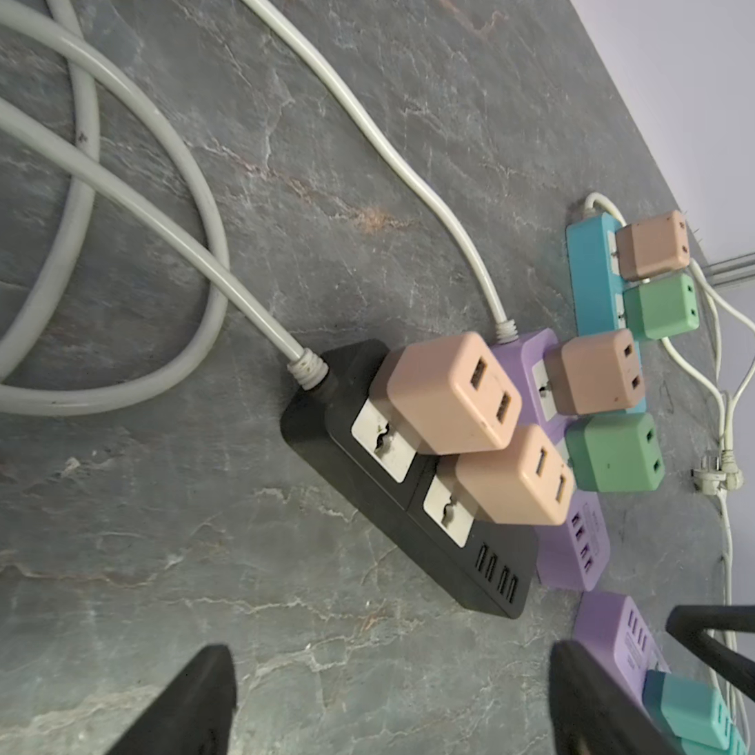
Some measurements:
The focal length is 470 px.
In reality, the plug at (445, 394) is 2 inches wide.
The depth of the plug at (445, 394) is 6 inches.
